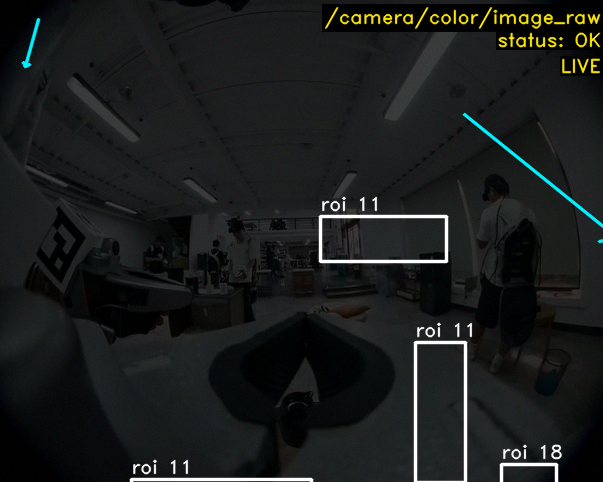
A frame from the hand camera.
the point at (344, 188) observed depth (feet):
10.0
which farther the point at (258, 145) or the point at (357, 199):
point at (357, 199)
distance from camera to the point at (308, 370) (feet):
4.0
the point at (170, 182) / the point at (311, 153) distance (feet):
10.5
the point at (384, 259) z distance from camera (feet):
14.0
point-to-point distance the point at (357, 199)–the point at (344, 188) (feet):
5.4
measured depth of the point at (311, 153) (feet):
7.8
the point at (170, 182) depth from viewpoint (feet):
9.1
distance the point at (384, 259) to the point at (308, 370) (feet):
13.0
